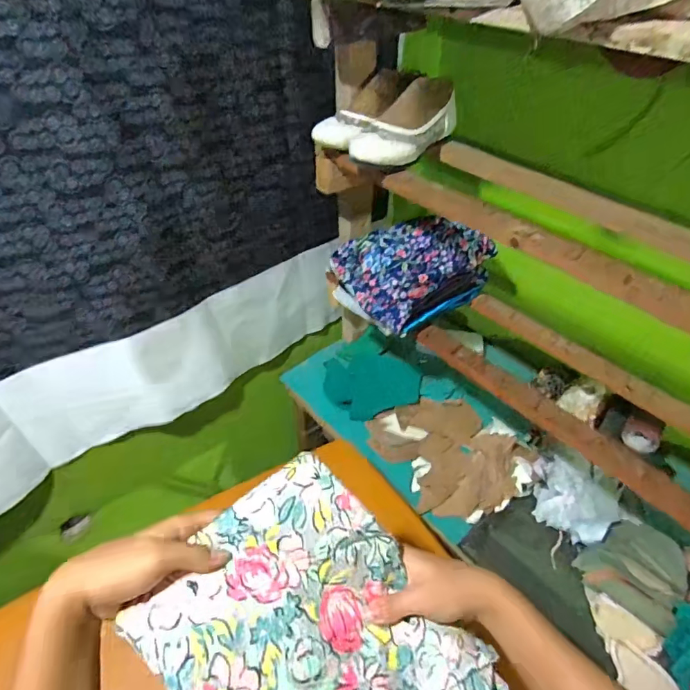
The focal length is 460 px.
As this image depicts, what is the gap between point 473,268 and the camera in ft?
2.65

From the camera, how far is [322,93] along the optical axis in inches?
31.34

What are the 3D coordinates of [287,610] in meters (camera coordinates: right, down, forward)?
(-0.043, 0.198, 0.340)

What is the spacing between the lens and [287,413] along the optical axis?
118.0cm

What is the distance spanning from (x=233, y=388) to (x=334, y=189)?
0.55 metres

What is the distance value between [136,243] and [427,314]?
0.48 m

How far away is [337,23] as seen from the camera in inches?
24.98

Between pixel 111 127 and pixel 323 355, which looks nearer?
pixel 111 127

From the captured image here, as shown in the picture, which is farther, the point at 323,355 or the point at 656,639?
the point at 323,355

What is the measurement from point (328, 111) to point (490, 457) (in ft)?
2.30

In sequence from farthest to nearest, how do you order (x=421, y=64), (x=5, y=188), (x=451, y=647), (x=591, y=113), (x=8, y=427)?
(x=421, y=64)
(x=591, y=113)
(x=8, y=427)
(x=5, y=188)
(x=451, y=647)

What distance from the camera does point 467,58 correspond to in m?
0.98

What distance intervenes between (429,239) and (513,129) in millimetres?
429

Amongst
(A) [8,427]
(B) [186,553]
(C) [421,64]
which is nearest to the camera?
(B) [186,553]

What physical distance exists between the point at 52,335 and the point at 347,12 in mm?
644

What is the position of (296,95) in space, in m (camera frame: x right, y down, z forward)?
(-0.082, -0.424, 0.777)

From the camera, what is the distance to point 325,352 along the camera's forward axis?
3.598 feet

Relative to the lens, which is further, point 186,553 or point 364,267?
point 364,267

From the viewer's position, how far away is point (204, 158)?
2.375ft

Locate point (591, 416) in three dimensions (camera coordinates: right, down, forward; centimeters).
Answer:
(47.0, 13.7, 87.3)

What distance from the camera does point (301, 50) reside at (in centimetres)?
73.6

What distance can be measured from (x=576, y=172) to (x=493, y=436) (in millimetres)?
567

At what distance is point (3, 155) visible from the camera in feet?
1.82
